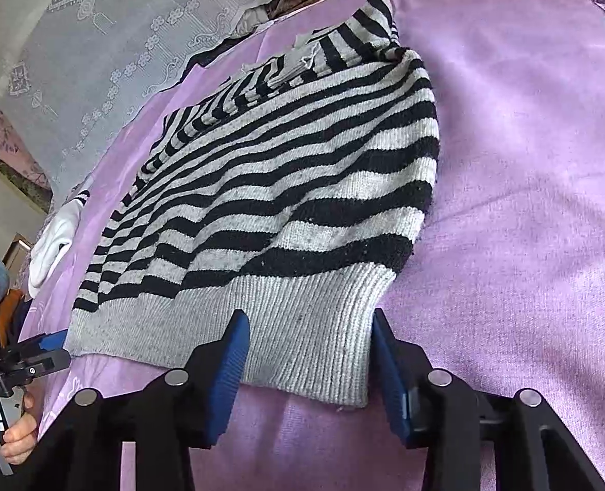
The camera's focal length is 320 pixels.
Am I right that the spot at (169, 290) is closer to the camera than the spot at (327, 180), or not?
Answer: No.
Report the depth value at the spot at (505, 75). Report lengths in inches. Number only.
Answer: 5.9
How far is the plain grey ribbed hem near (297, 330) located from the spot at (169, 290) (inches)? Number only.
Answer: 4.8
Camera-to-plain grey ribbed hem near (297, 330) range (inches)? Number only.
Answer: 4.9
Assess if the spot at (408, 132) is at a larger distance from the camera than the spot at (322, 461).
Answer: Yes.
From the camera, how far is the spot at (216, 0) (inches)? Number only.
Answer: 23.8
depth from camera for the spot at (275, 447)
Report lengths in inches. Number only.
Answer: 4.3
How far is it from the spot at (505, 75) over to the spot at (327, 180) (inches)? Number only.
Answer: 5.5
